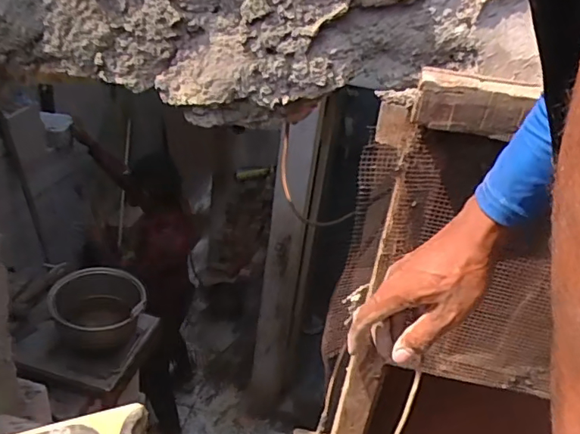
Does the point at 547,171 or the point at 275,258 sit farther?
the point at 275,258

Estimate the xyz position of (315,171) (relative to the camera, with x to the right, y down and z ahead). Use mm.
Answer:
(116, -209, 2367)

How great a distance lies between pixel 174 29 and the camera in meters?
0.651

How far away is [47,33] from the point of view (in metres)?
0.690

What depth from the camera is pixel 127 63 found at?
688 mm

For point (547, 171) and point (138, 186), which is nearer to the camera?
point (547, 171)

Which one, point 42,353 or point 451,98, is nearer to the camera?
point 451,98

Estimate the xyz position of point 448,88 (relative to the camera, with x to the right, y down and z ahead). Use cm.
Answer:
(17.1, -13.8, 55.8)

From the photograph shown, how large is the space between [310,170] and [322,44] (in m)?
1.728

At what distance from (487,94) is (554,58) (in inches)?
12.52

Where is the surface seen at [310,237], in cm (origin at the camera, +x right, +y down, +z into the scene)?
(10.2, 10.2, 263.5)

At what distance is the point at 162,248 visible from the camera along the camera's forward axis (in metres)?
1.944

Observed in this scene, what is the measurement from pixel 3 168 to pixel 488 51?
70.38 inches

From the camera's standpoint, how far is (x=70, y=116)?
2.244 m

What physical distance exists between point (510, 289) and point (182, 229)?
5.603 ft

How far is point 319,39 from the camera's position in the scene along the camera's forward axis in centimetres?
62.2

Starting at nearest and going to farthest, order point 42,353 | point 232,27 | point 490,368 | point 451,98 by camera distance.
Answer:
point 451,98, point 232,27, point 490,368, point 42,353

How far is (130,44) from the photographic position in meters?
0.674

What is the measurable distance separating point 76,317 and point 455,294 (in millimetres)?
1450

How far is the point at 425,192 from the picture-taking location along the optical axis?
66.0cm

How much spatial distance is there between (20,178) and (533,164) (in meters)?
1.967

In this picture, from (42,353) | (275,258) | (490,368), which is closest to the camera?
(490,368)

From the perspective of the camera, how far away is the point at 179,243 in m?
2.019
